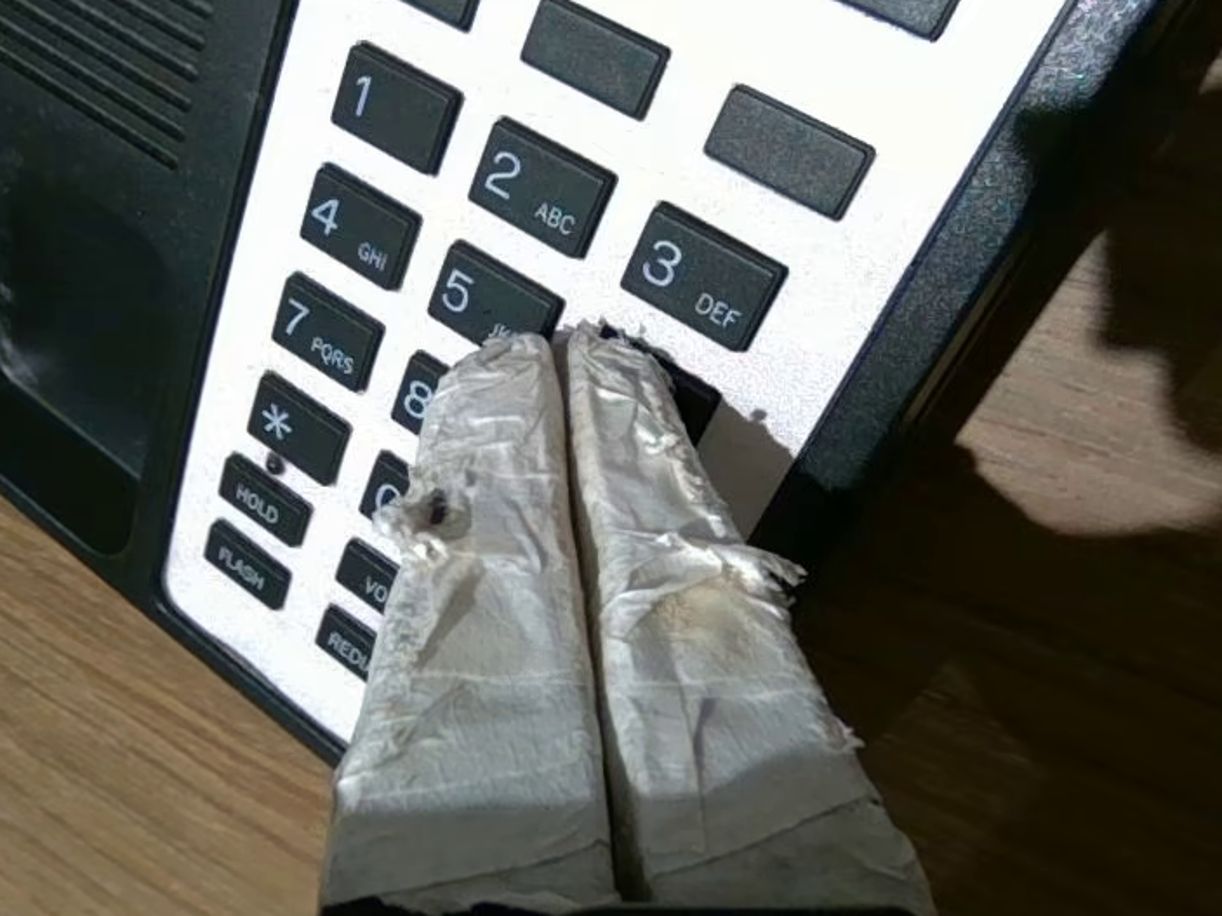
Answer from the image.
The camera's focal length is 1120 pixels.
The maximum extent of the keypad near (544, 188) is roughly 1.5 cm.
